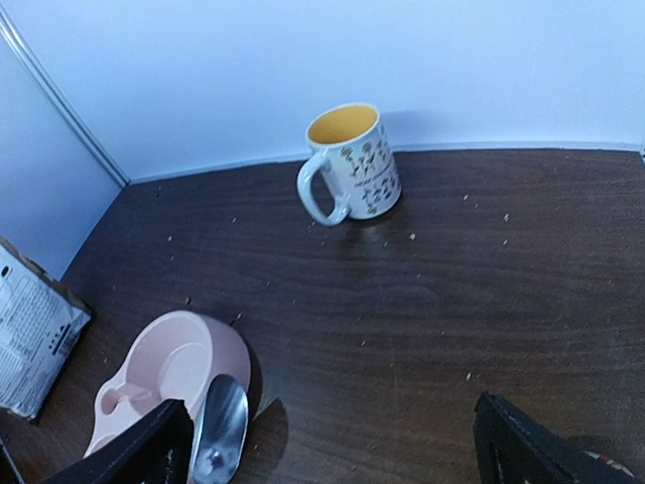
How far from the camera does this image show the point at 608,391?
0.202m

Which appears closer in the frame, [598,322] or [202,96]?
[598,322]

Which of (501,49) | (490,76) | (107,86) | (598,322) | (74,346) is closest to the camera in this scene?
(598,322)

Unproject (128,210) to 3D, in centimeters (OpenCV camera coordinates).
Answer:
(-46.3, -6.9, 70.2)

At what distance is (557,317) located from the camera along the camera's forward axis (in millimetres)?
264

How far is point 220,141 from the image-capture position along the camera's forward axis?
63.1 cm

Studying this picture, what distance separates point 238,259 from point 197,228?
0.137 meters

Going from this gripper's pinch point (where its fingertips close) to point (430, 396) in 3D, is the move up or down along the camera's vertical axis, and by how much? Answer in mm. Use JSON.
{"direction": "down", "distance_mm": 81}

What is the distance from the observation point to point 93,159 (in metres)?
0.766

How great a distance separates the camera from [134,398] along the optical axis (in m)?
0.314

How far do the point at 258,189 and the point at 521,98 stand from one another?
426mm

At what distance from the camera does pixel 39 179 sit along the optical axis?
0.629 metres

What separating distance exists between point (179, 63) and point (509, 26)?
515 millimetres

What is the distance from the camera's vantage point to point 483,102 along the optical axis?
41.1cm

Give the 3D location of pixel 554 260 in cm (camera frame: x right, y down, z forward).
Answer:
(23.5, 2.1, 29.9)

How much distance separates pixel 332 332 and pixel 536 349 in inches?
7.94

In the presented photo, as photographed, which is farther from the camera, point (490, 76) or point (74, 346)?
point (74, 346)

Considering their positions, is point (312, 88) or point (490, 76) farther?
point (312, 88)

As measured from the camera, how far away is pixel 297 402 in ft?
0.995

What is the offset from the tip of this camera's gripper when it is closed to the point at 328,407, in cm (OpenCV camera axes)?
(-0.1, 10.1, 19.9)

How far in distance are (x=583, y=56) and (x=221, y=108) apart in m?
0.574

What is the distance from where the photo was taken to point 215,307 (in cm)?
41.9

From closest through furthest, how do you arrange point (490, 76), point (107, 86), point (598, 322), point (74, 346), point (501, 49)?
1. point (598, 322)
2. point (501, 49)
3. point (490, 76)
4. point (74, 346)
5. point (107, 86)

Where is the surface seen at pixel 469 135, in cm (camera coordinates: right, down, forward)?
(20.8, -15.3, 45.8)

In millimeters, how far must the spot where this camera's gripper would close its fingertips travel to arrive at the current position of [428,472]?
205

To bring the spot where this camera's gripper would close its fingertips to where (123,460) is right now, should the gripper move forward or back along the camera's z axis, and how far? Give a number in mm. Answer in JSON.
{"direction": "back", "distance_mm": 35}

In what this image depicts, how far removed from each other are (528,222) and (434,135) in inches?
8.10
